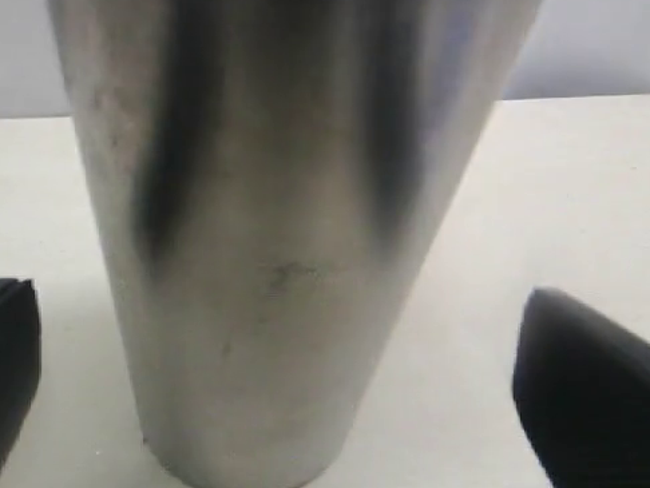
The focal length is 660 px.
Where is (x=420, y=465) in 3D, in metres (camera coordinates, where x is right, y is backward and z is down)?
(0.025, -0.185, 0.059)

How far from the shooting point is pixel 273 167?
0.285 feet

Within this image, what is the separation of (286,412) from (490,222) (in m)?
0.155

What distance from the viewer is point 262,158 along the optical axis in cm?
8.6

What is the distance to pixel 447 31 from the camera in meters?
0.080

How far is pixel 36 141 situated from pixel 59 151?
0.012 metres

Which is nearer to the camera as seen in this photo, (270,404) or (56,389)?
(270,404)

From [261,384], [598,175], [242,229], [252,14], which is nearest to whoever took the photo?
[252,14]

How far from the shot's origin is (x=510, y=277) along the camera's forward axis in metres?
0.245

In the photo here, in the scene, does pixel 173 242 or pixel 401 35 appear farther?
pixel 173 242

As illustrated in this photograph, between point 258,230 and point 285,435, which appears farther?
point 285,435

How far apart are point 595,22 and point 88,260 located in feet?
0.918

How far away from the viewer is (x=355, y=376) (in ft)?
0.489

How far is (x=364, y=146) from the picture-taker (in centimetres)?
8.9

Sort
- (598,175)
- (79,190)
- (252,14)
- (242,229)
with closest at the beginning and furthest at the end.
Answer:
1. (252,14)
2. (242,229)
3. (79,190)
4. (598,175)

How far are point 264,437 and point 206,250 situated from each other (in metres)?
0.061

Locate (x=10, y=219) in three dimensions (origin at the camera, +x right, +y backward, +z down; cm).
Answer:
(-11.2, -23.0, -0.8)

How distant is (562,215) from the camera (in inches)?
10.94

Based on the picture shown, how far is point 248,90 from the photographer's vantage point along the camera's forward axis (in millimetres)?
78

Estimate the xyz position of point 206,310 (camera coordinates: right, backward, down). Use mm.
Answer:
(-20, -110, 11)

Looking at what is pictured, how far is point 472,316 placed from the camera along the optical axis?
228 mm

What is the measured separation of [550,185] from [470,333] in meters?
0.103

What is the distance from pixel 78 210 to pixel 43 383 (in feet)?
0.245
